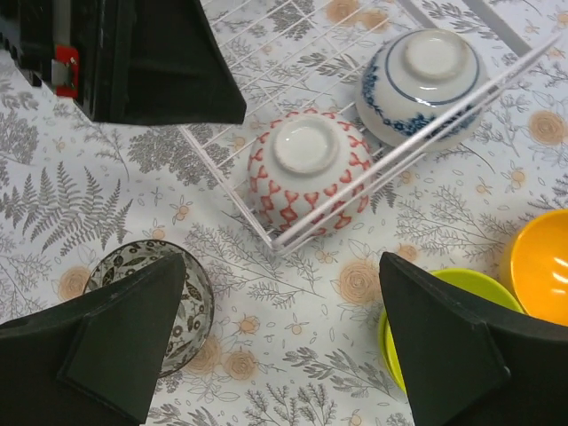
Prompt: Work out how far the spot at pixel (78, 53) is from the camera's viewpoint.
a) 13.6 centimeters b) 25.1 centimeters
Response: a

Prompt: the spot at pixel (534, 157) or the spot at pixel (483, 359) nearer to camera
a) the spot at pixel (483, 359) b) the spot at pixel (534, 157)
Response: a

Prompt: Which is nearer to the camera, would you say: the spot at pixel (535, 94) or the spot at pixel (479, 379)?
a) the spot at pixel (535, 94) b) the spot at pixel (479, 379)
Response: b

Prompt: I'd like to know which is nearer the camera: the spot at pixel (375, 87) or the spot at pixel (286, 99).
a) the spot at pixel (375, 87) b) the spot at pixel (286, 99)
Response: a

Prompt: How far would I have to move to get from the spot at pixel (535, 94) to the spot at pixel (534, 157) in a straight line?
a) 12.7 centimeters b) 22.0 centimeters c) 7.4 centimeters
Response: c

